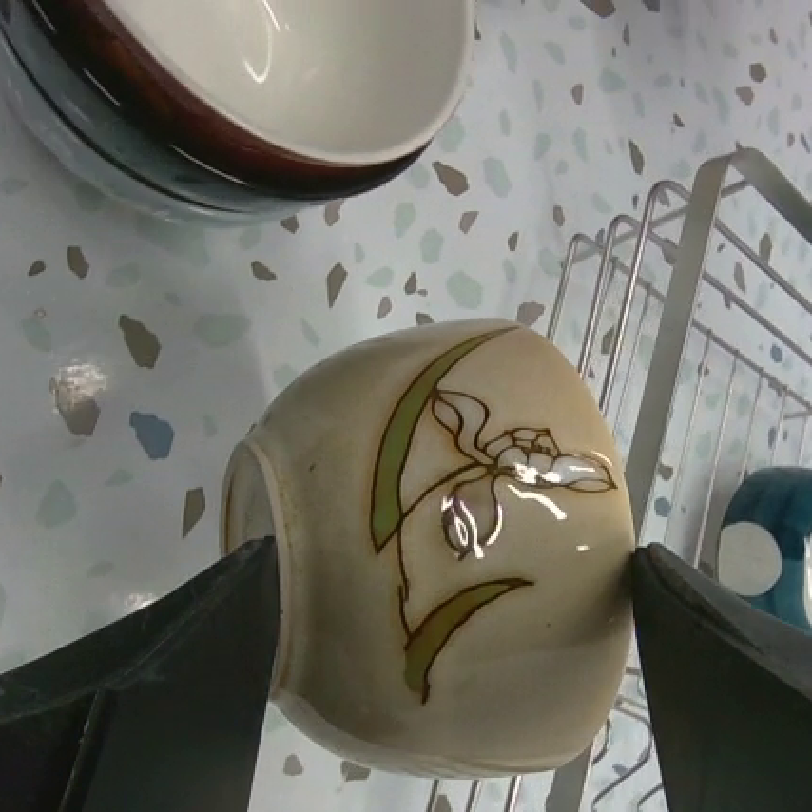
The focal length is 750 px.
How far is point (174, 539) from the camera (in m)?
0.267
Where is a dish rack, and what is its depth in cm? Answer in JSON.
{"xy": [723, 366], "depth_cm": 47.4}
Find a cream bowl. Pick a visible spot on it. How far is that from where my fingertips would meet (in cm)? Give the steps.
Where the fingertips would meet: pixel (454, 558), depth: about 14.9 cm
Cream bowl: pixel (432, 476), depth: about 13.9 cm
Forward = object depth - fingertip depth = 13.9 - 14.9 = -1.0 cm
Right of the fingertips: about -0.4 cm
Down from the fingertips: about -1.6 cm
Distance = sqrt(forward^2 + right^2 + down^2) = sqrt((-1.0)^2 + (-0.4)^2 + (-1.6)^2) = 1.9 cm
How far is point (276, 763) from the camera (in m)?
0.296
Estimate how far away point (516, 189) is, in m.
0.360
